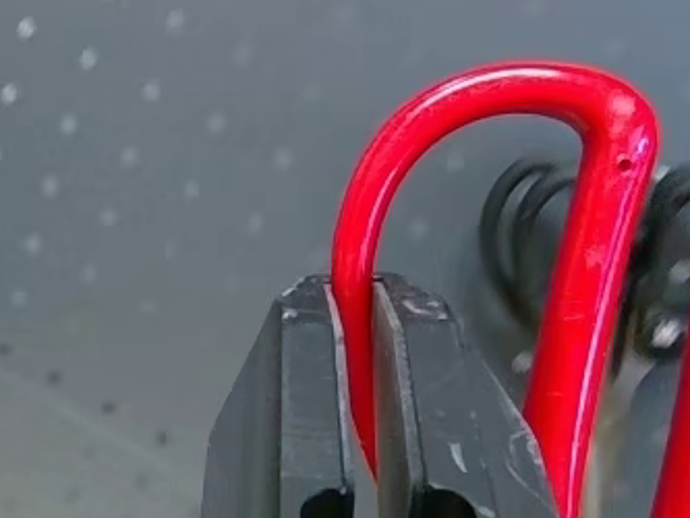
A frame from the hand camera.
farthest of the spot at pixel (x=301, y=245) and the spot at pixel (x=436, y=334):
The spot at pixel (x=301, y=245).
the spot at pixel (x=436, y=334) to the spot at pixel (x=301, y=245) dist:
16.4 centimetres.
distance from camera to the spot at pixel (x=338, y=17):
23.9 centimetres.
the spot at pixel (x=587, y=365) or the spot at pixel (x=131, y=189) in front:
The spot at pixel (x=587, y=365).
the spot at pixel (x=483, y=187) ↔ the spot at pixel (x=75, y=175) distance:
13.8 centimetres.
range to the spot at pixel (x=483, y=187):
24.7 centimetres.
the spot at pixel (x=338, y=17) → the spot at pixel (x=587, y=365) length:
15.5 centimetres.
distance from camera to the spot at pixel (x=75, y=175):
27.7 centimetres.
